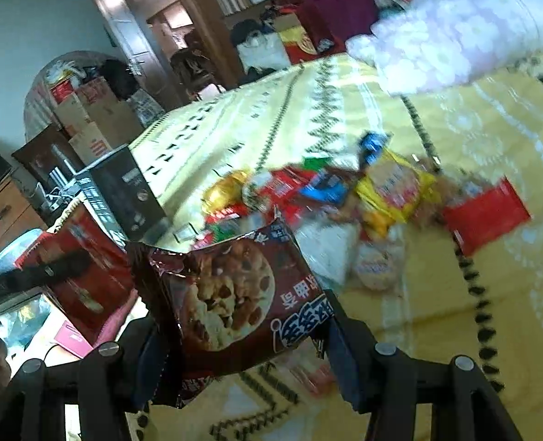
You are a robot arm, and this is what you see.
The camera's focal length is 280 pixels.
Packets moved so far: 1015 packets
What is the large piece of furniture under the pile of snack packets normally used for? It is normally used for sleeping or resting on.
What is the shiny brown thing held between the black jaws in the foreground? A snack packet
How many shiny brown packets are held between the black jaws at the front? Just one
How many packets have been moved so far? So far, 1015 packets have been moved.
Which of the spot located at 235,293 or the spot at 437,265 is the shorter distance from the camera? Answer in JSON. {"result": "spot located at 235,293"}
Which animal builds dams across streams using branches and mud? Beavers build dams across streams using branches and mud.
